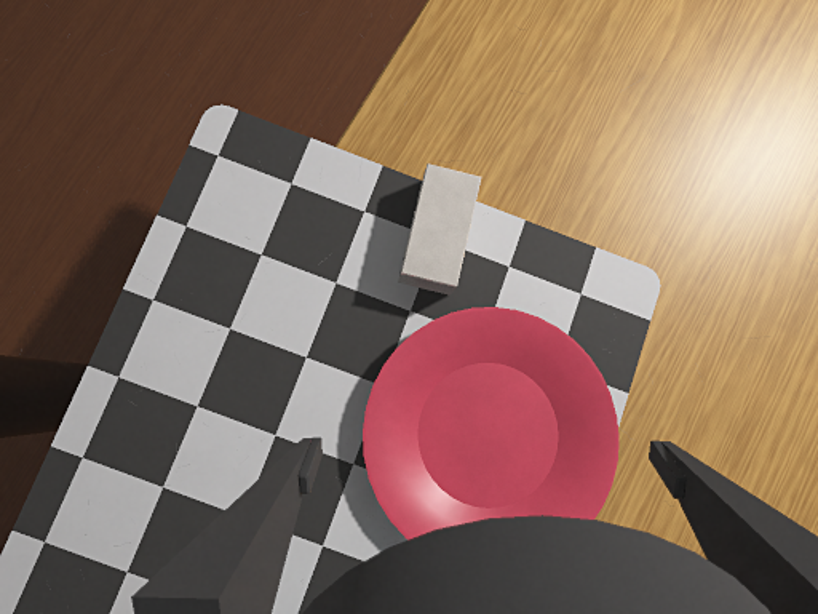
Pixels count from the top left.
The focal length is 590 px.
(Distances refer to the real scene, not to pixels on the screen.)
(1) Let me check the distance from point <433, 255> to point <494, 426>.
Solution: about 13.0 cm
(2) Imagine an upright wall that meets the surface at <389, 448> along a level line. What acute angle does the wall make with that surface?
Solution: about 70°
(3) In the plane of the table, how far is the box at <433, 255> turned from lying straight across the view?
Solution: about 77°
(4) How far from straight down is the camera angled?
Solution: about 9°
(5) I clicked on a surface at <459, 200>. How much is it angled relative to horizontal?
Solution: about 0°
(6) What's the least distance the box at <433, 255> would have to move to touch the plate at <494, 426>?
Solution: about 1.5 cm
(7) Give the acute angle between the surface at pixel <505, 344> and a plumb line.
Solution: about 68°
